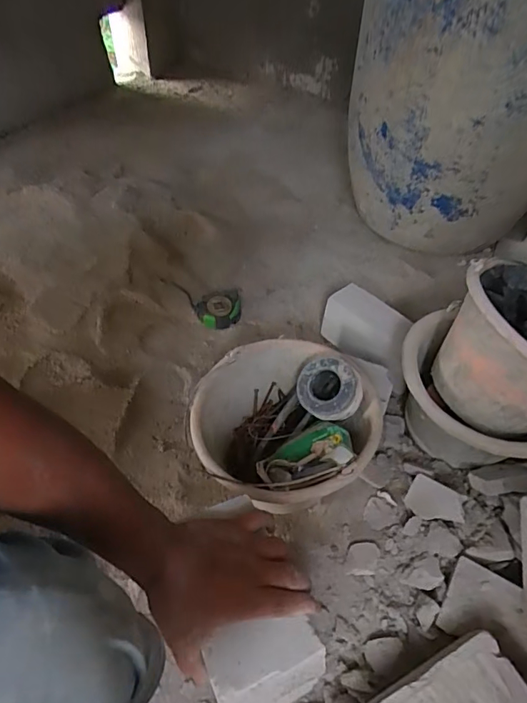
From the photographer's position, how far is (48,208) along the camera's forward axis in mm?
1053

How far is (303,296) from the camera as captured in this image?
39.38 inches

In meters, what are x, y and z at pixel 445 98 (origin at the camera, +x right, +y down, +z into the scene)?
(0.312, -0.433, 0.820)

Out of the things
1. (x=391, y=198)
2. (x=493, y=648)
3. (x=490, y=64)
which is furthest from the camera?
(x=391, y=198)

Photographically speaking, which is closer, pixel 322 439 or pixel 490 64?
pixel 322 439

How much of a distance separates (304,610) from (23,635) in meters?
0.26

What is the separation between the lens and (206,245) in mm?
1138

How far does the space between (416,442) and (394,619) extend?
10.29 inches

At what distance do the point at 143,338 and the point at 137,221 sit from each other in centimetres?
29.8

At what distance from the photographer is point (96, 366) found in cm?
84.0

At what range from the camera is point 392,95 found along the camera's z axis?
0.86 meters

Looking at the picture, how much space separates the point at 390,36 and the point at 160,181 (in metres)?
0.63

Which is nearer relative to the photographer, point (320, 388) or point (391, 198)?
point (320, 388)

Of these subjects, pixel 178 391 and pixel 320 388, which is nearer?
pixel 320 388

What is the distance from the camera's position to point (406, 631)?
0.60 meters

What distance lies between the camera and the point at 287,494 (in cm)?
56.5

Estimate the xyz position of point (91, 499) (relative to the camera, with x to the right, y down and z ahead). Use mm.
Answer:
(-130, 111, 363)

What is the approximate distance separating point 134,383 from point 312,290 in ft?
1.36

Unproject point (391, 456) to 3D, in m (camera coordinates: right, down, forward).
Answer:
(0.203, 0.167, 0.761)

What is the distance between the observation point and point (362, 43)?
3.008 feet

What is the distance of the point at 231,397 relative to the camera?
718 mm

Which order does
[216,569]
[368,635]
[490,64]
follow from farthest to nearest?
[490,64]
[368,635]
[216,569]

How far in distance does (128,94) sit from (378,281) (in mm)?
1210
